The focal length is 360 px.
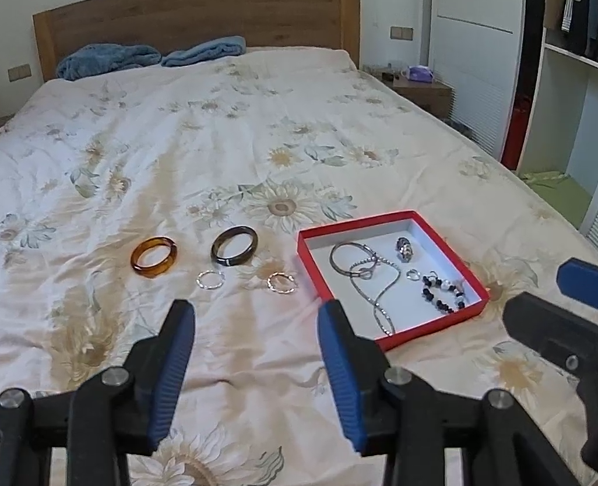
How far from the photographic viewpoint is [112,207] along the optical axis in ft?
2.001

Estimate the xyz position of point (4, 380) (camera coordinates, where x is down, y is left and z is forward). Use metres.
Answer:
(0.178, 0.345, 0.300)

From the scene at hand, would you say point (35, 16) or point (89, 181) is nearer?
point (89, 181)

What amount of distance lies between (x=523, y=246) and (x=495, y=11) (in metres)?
1.488

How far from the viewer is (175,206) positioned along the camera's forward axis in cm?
62.3

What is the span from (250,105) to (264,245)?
2.319ft

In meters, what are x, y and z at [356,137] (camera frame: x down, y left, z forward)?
(-0.267, -0.153, 0.885)

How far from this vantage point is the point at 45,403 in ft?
0.219

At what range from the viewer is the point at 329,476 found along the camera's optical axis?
27.6 cm

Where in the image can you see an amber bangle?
[154,257]

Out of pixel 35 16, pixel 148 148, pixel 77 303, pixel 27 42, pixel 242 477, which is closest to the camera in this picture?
pixel 242 477

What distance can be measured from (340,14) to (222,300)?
1903 millimetres

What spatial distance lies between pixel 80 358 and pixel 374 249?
44.3 centimetres

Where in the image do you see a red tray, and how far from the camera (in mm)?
[401,288], 486 mm

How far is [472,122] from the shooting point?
1.753 m

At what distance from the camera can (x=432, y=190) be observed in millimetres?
668

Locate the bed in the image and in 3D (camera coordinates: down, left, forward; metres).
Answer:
(204, 149), at (-0.222, 0.223, 0.809)

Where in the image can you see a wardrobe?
(577, 15)

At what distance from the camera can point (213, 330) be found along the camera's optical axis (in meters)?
0.418

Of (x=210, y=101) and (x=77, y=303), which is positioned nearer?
(x=77, y=303)

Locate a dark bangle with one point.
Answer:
(234,246)

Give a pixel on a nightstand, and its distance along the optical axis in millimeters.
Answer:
(422, 94), 1810 millimeters

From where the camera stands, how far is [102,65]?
4.190ft
